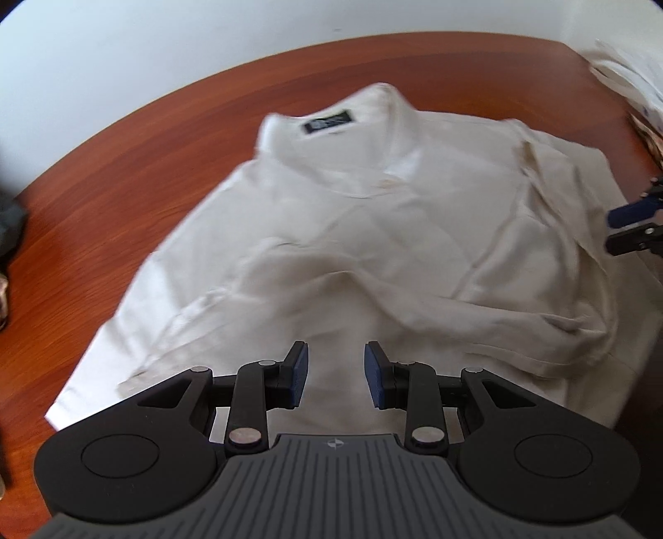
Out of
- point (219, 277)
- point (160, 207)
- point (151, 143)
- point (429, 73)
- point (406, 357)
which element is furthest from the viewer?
point (429, 73)

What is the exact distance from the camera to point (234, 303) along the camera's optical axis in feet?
0.711

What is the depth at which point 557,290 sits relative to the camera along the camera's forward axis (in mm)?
218

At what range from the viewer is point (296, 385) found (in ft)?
0.336

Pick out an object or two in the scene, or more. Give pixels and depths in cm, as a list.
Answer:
- dark label (330, 123): 30.6 cm

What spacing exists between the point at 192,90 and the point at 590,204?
547 mm

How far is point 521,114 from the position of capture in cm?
34.8

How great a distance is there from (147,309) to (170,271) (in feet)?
0.122

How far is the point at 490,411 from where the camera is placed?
0.067 metres

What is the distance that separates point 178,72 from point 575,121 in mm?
652

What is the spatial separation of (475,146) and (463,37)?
412 millimetres

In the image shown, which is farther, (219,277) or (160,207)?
(160,207)

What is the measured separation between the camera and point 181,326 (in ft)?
0.688

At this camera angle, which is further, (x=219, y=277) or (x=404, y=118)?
(x=404, y=118)

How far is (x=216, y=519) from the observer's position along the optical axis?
36 mm

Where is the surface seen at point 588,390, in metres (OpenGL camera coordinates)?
(0.212, -0.096, -0.182)

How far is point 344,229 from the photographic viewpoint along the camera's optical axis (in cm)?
24.7

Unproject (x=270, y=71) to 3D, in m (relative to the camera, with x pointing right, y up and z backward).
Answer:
(-0.095, 0.296, -0.375)
